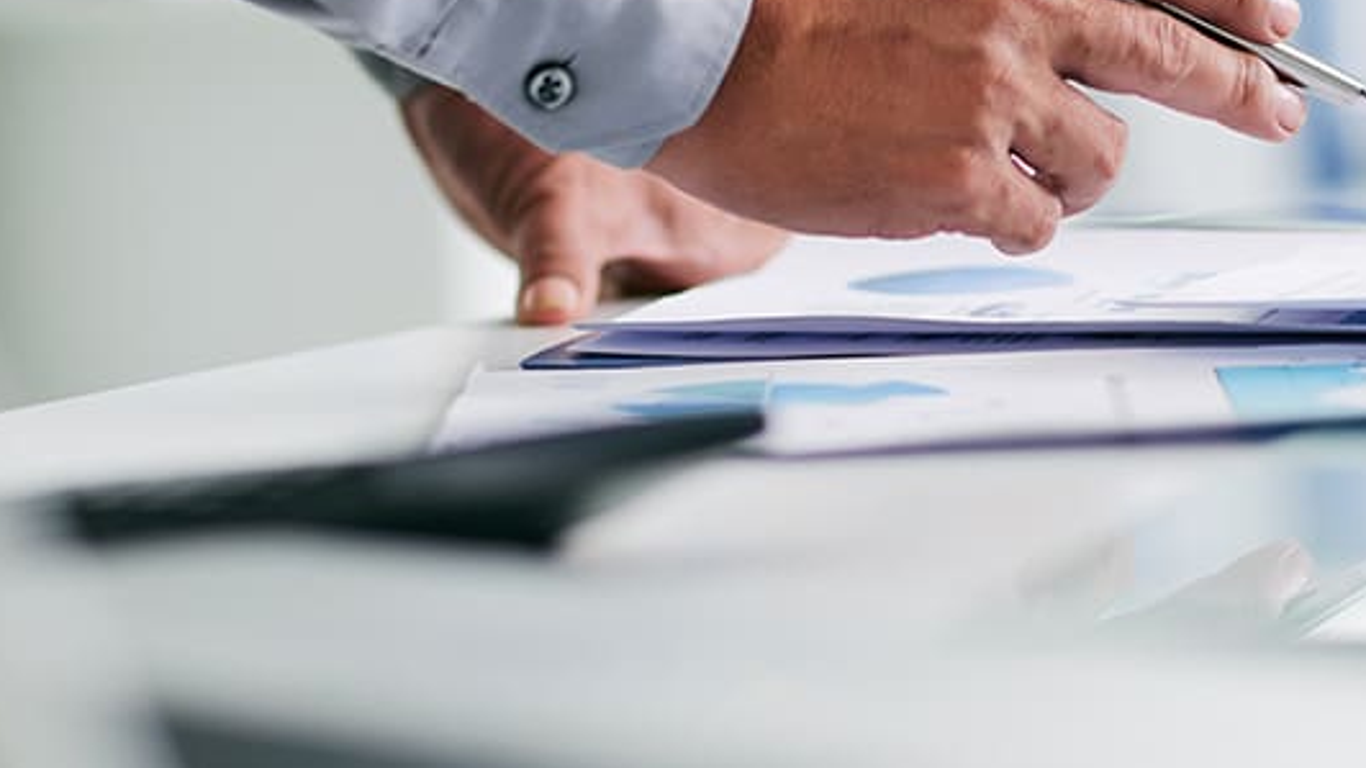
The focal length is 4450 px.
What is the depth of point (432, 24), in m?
1.045
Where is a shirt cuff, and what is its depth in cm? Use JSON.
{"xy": [596, 1], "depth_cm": 103.2}
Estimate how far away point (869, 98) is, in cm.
104.2
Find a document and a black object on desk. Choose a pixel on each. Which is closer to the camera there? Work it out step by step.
Document: at (1346, 291), depth ≈ 102.7 cm
Black object on desk: at (409, 486), depth ≈ 81.6 cm
Comparison: 81.6 < 102.7
Closer to the camera: black object on desk
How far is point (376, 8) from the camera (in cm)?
103.6
